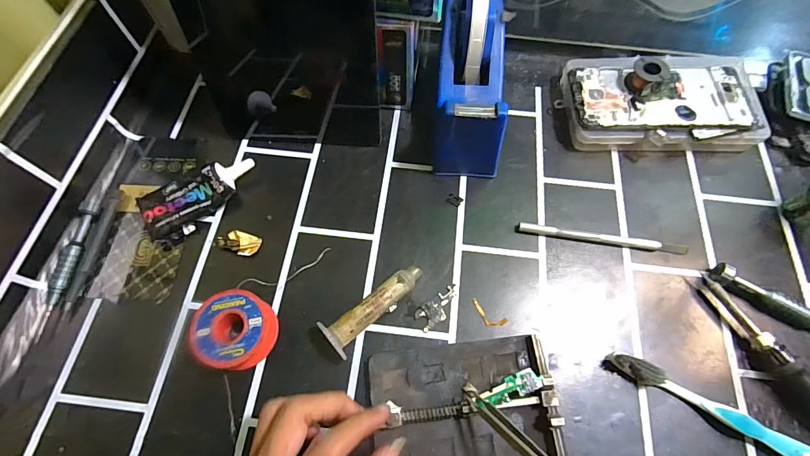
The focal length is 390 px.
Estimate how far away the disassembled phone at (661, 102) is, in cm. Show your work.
Edges: (573, 98), (746, 97)
True size across the view ~ 16.1 cm
Size in pixels = sqrt((746 - 573)**2 + (98 - 97)**2) = 173 px
Depth = focal length * true size / size in pixels = 390 * 16.1 / 173 = 36.3 cm
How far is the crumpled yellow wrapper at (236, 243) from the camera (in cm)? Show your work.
Edges: (218, 236), (259, 249)
True size across the view ~ 3.6 cm
Size in pixels = sqrt((259 - 218)**2 + (249 - 236)**2) = 43 px
Depth = focal length * true size / size in pixels = 390 * 3.6 / 43 = 32.7 cm
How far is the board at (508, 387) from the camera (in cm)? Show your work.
Edges: (483, 399), (541, 376)
True size across the view ~ 4.2 cm
Size in pixels = sqrt((541 - 483)**2 + (399 - 376)**2) = 62 px
Depth = focal length * true size / size in pixels = 390 * 4.2 / 62 = 26.4 cm
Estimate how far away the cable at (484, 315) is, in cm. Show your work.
Edges: (472, 299), (507, 322)
True size across the view ~ 3.3 cm
Size in pixels = sqrt((507 - 472)**2 + (322 - 299)**2) = 42 px
Depth = focal length * true size / size in pixels = 390 * 3.3 / 42 = 30.6 cm
